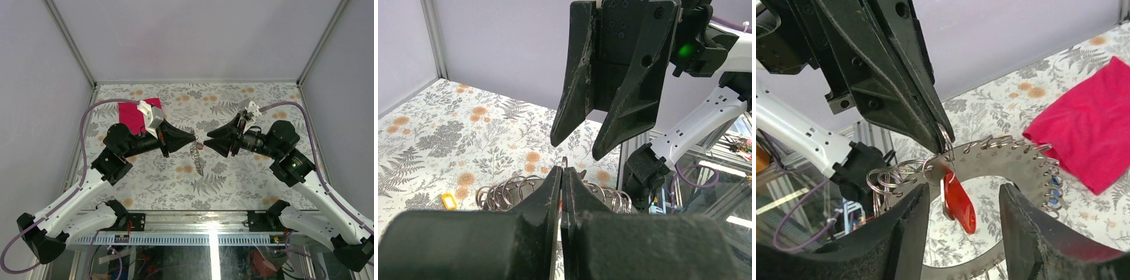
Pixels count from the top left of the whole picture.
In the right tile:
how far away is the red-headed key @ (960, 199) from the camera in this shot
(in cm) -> 18.0 centimeters
